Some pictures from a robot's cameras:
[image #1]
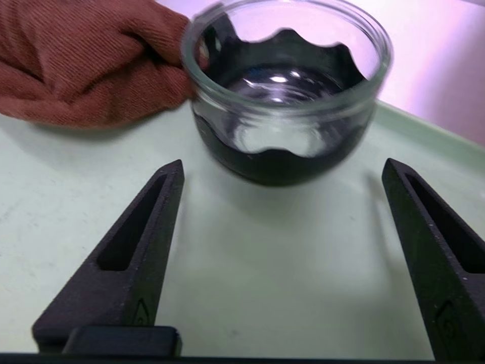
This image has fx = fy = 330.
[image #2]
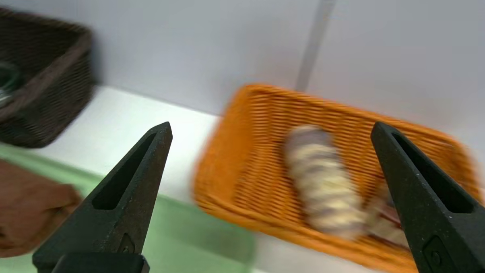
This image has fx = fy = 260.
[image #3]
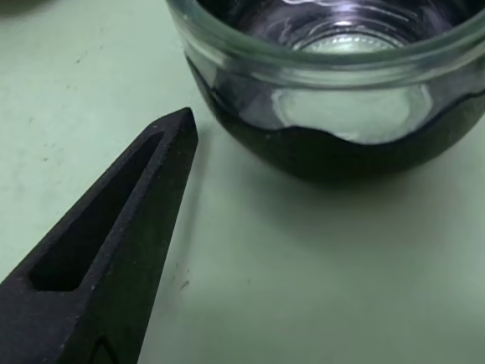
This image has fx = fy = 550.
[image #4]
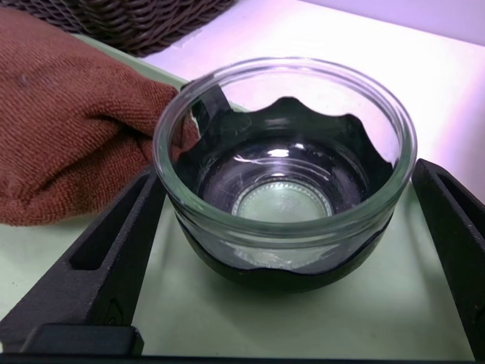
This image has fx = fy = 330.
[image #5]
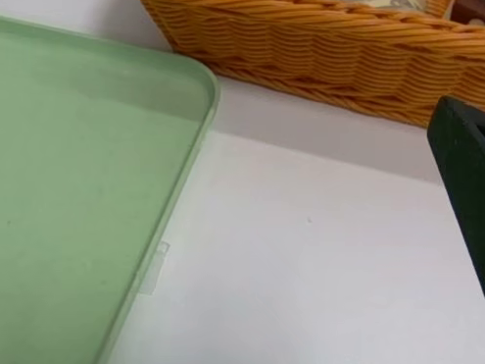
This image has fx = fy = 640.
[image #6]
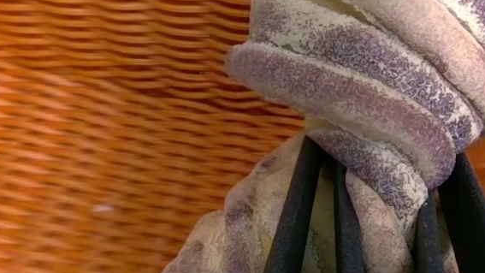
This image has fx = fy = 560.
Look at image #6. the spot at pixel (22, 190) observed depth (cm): 24
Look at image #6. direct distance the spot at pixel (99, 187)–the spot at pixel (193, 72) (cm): 6
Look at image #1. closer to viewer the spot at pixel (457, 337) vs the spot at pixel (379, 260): spot at pixel (457, 337)
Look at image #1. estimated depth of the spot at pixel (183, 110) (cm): 17
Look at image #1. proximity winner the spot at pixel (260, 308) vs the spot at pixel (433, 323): spot at pixel (433, 323)
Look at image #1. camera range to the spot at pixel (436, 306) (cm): 8
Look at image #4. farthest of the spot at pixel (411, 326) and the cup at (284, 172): cup at (284, 172)
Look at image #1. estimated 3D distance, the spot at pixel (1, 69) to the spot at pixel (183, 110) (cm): 8
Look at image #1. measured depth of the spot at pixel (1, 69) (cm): 14
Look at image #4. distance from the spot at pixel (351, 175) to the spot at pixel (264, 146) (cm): 4
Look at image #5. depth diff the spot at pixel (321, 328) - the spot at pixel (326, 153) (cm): -7
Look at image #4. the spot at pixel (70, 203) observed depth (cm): 12
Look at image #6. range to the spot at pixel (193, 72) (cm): 24
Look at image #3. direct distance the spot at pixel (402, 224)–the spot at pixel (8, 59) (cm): 12
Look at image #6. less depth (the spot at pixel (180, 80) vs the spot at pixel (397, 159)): spot at pixel (397, 159)
